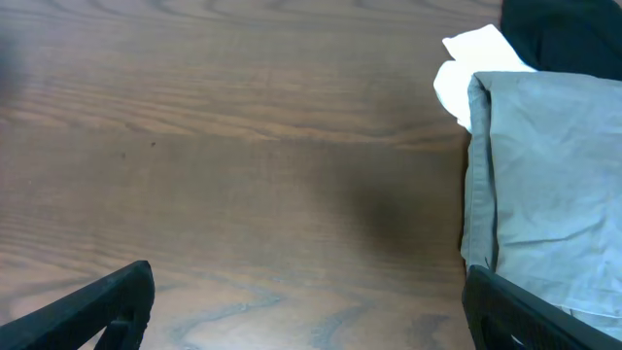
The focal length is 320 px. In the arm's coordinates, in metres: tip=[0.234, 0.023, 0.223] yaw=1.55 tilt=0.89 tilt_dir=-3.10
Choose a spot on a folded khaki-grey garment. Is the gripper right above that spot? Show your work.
Folded khaki-grey garment: at (554, 165)
Going straight down, the gripper lands at: (326, 316)
Offset right in the picture ≈ 0.219 m
Offset up in the picture ≈ 0.129 m
Picture right, in the arm's axes = (cos(yaw), sin(yaw)) = (cos(1.55), sin(1.55)) = (0.021, 1.000)
Picture up, in the arm's axes = (-sin(yaw), cos(yaw)) = (-1.000, 0.021)
Move = offset right · picture right + offset up · picture up = 0.219 · (0.021, 1.000) + 0.129 · (-1.000, 0.021) = (-0.124, 0.222) m
Goal = tip + move = (0.234, 0.023) + (-0.124, 0.222) = (0.110, 0.245) m
Length of the move = √((-0.124)² + 0.222²) = 0.254 m
Lined up (within 0.02 m)? 0.254 ≥ 0.02, so no
